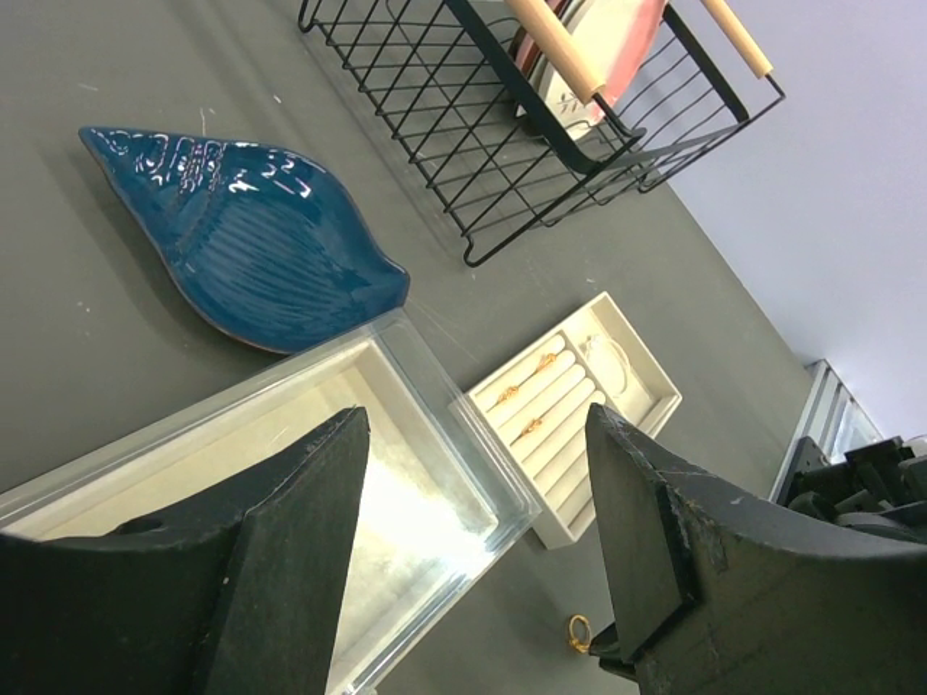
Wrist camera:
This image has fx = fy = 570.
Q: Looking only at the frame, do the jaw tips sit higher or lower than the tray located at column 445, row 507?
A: The jaw tips are higher in the frame.
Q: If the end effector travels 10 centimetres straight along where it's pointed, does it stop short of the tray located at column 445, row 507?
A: Nope.
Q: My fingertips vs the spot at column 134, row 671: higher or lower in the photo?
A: The fingertips are higher in the photo.
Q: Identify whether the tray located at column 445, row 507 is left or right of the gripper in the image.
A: Left, as far as I can tell.
